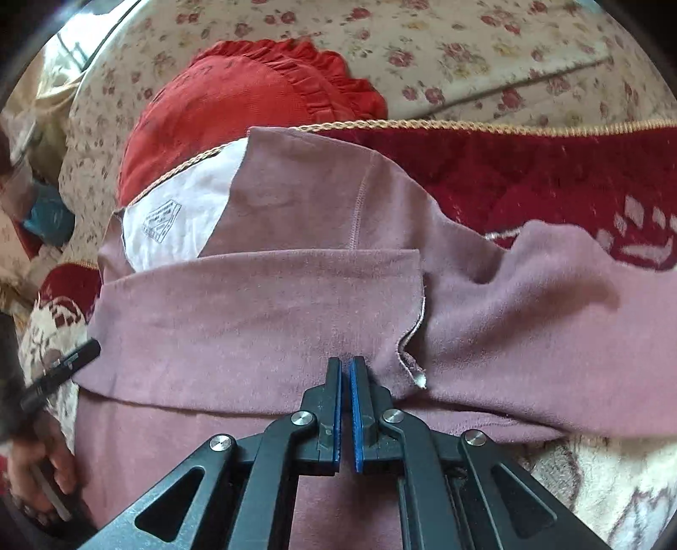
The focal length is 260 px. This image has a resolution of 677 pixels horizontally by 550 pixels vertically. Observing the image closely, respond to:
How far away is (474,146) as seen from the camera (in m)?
0.15

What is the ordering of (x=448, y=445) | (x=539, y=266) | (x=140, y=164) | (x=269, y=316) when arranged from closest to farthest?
(x=448, y=445)
(x=539, y=266)
(x=269, y=316)
(x=140, y=164)

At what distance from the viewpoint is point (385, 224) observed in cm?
14.9

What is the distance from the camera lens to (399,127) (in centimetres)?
15.7

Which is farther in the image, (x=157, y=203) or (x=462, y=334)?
(x=157, y=203)

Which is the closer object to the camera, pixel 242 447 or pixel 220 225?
pixel 242 447

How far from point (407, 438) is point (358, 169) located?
146mm

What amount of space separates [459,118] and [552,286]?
0.20 m

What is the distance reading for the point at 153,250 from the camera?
0.571 ft

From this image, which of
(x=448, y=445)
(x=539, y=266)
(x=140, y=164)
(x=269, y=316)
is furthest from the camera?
(x=140, y=164)

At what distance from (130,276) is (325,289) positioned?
0.17 m

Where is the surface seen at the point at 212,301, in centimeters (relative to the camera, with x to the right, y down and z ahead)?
(-7.9, 0.1, 14.7)

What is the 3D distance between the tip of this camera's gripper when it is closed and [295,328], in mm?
33

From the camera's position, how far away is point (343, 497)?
88 mm

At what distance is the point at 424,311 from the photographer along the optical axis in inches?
4.84

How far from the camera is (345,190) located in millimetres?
149

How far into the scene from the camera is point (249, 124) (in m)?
0.16

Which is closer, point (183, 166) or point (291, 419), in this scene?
point (291, 419)

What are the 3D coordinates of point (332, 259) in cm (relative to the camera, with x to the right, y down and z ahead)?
(-0.4, -2.2, 14.2)

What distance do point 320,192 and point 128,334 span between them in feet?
0.60

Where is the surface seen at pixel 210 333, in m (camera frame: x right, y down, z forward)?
(-0.079, 0.021, 0.144)

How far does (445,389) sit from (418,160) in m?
0.15

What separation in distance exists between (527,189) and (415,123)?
0.319 ft

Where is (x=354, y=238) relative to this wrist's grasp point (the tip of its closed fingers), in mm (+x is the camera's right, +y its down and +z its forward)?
(7, -72, 21)

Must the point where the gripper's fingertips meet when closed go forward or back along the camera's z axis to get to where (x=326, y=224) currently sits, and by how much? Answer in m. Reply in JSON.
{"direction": "forward", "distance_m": 0.021}

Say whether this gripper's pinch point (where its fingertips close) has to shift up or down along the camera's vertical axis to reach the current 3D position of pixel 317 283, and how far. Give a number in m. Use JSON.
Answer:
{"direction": "up", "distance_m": 0.045}

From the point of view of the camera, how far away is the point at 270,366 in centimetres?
13.0
